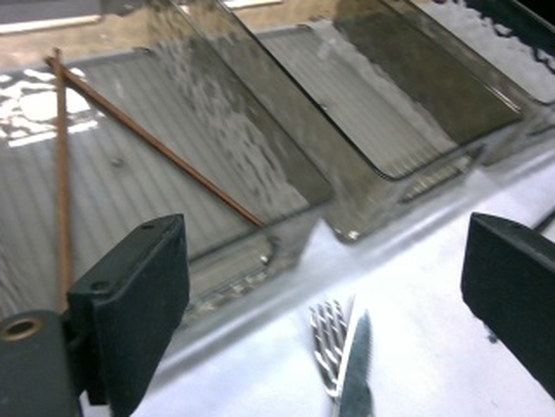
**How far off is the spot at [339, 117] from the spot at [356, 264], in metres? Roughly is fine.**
0.15 metres

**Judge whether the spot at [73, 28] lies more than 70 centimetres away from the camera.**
no

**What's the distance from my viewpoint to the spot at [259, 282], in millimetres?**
232 millimetres

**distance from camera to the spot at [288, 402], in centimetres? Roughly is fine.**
20 centimetres

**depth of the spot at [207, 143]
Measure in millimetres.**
301 millimetres

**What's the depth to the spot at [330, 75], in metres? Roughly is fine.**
0.39 metres

